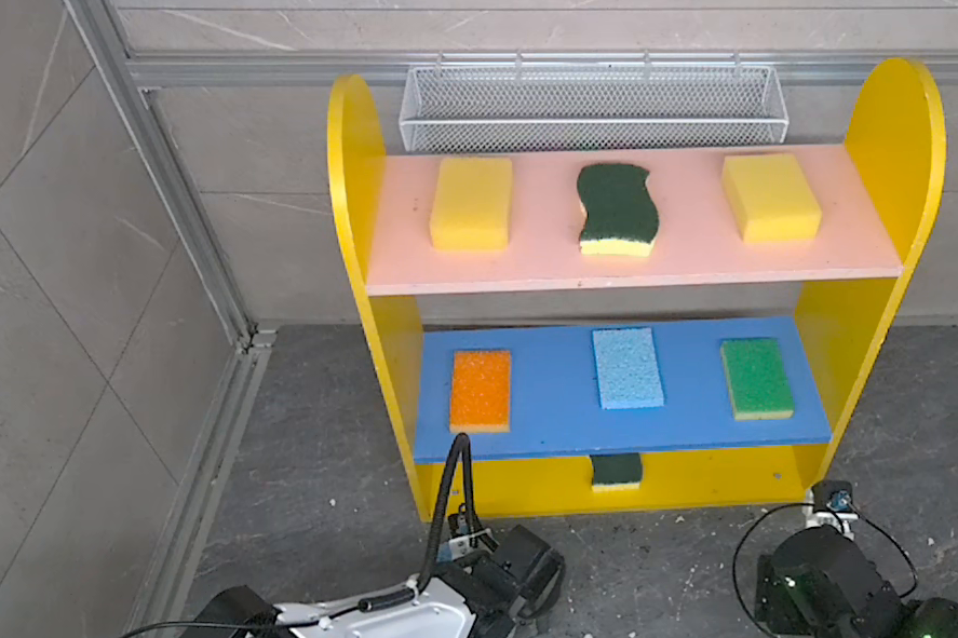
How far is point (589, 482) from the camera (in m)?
1.019
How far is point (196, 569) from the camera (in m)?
0.972
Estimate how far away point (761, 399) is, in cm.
92.5
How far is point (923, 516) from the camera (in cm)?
101.9
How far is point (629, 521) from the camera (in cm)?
100.8
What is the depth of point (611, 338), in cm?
100.2
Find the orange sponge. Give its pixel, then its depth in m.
(481, 381), 0.947 m
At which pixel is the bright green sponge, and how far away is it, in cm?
(758, 384), 94.4 cm
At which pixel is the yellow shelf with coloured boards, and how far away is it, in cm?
(629, 330), 100.8 cm
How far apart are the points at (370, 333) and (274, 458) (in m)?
0.432
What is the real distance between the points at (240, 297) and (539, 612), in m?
0.754
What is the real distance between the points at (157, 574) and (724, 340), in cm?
79.0
